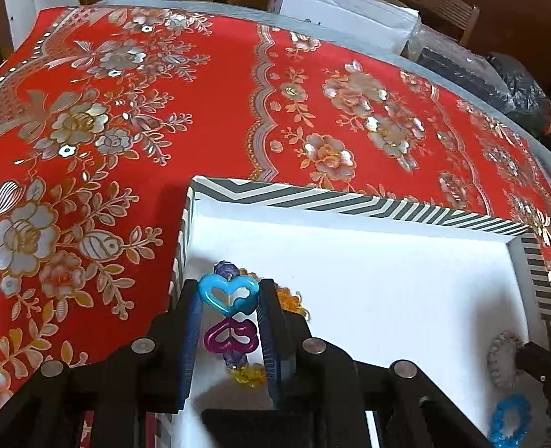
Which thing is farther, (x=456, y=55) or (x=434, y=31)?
(x=434, y=31)

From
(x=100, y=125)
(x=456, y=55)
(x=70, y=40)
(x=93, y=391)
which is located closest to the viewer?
(x=93, y=391)

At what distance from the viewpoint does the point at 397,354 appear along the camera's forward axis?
16.5 centimetres

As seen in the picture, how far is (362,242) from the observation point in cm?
19.7

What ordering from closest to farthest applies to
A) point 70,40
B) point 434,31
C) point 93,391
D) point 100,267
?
point 93,391 → point 100,267 → point 70,40 → point 434,31

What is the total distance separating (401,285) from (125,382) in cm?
17.7

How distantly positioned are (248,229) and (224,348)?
7.3 centimetres

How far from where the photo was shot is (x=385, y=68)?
0.365 metres

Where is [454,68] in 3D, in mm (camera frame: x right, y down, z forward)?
(375, -301, 475)

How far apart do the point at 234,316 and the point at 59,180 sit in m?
0.144

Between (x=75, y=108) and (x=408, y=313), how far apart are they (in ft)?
0.959

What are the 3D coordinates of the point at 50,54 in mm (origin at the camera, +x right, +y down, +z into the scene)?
(-239, -186, 222)

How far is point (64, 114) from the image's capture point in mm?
187

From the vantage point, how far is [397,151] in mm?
272

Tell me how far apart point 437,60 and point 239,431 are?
63.4 cm

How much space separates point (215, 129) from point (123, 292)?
0.138m

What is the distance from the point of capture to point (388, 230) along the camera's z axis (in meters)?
0.203

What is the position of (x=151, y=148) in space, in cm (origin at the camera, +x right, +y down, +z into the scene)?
(-8.5, -5.3, 19.4)

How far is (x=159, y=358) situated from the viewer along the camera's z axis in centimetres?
7.3

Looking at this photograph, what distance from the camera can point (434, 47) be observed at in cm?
46.7

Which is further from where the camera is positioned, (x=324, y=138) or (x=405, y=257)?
(x=324, y=138)

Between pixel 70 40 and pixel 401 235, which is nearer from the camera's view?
pixel 401 235

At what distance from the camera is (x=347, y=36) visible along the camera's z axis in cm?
44.4
